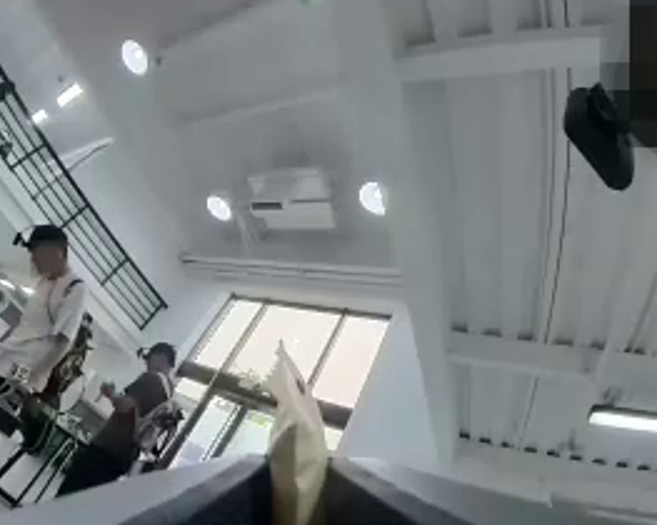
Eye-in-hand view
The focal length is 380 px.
<question>How far would I have to move to get from the point at [540, 296] to the point at [191, 296] in a straight line in centimeters? Don't use digits.</question>
<answer>Six hundred thirty-seven centimetres.</answer>
<question>In this picture, how far from the camera is the point at [226, 441] in centimeters? Don't use digits.</question>
<answer>Four hundred eighty-one centimetres.</answer>
<question>Could you figure out which of the point at [440, 166] and the point at [261, 168] is farther away?</question>
<answer>The point at [261, 168].</answer>
<question>how far away is the point at [261, 168] from the point at [163, 198]
Report lengths in centimeters. Don't use digits.</question>
<answer>Two hundred thirteen centimetres.</answer>
